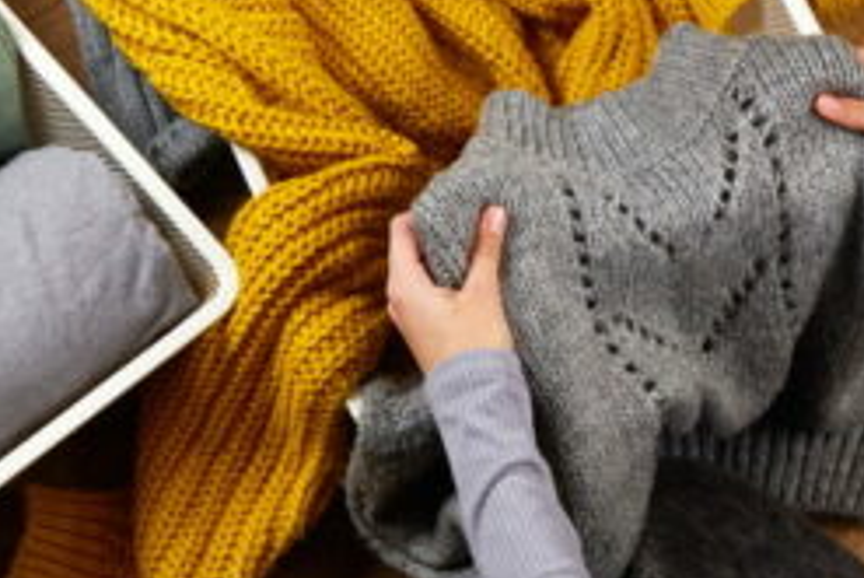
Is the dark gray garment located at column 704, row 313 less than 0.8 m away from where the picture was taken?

No.

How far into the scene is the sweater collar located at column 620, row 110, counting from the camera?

1.59 m.

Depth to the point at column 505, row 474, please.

1.46 m.

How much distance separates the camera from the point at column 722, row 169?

1.54 m.

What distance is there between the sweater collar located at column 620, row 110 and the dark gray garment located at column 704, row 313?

0.13 m.

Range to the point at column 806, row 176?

1.53 m.

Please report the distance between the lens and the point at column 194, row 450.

1.71 m.

